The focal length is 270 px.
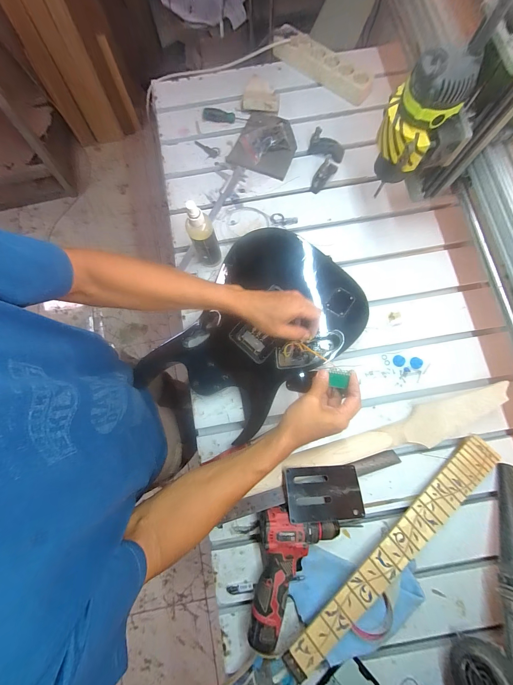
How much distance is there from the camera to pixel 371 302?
0.595 metres

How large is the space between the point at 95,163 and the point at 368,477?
210.1 cm

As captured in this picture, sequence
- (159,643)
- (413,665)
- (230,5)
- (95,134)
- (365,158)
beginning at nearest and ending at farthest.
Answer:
(413,665)
(365,158)
(159,643)
(230,5)
(95,134)

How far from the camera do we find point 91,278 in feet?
1.140

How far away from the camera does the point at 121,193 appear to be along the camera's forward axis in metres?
1.582

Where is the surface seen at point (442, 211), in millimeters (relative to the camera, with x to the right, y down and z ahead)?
(438, -309, 625)

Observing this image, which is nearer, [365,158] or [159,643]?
[365,158]

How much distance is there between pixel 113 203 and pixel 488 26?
5.735 ft

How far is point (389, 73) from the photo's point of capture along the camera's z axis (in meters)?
0.696

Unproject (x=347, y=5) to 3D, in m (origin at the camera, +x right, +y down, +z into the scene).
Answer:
(0.225, -0.835, 0.659)

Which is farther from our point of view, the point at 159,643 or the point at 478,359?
the point at 159,643

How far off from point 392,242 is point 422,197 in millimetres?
120

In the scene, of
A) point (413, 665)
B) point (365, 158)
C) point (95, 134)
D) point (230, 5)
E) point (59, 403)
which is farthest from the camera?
point (95, 134)

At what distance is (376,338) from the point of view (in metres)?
0.574

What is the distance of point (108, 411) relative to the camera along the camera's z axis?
34.4 centimetres

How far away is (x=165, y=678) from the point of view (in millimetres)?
1076

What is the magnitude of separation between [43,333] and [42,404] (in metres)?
0.092

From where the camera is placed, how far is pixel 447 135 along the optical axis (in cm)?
38.9

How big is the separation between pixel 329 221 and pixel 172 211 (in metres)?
0.376

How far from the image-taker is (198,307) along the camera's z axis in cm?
40.9

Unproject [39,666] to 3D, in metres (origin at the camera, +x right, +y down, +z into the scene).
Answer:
(-0.135, 0.202, 0.166)

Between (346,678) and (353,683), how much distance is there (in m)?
0.012

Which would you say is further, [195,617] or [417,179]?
[195,617]
